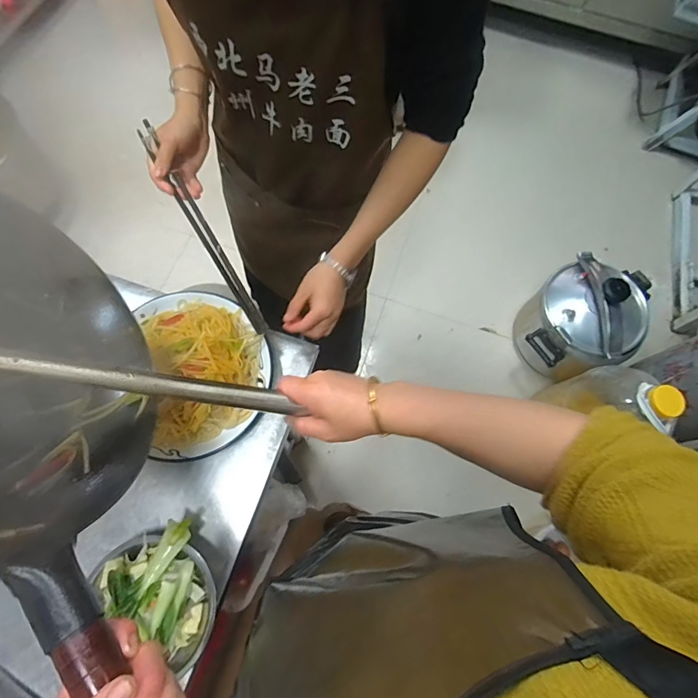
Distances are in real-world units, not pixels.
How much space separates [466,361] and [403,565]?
134.4 cm

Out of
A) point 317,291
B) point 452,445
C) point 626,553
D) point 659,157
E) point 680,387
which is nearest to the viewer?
point 626,553

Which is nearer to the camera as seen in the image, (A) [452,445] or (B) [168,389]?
(B) [168,389]

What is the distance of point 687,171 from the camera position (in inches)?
77.80

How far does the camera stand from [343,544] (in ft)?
1.268

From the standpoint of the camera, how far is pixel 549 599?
0.235m

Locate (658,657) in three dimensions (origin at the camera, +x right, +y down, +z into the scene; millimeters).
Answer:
(143, 142, 192)

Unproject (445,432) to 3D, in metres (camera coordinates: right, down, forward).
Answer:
(0.093, 0.080, 0.401)

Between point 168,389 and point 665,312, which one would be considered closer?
point 168,389

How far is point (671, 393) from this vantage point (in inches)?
39.46

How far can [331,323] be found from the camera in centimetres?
59.7

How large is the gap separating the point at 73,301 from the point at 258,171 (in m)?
0.348

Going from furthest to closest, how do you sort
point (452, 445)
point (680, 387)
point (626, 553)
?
1. point (680, 387)
2. point (452, 445)
3. point (626, 553)

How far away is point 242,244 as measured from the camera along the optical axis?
96.4 centimetres

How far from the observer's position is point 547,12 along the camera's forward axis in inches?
83.57

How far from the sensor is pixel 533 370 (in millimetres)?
1517

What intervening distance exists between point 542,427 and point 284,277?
29.22 inches

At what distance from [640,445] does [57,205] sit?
6.434ft

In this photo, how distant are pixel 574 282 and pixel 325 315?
1144 mm

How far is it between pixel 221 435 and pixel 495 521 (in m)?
0.389

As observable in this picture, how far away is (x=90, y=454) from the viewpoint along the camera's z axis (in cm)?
43.1

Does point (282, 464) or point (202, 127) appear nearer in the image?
point (202, 127)

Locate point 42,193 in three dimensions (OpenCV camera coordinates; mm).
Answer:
(-1189, -604, 1612)
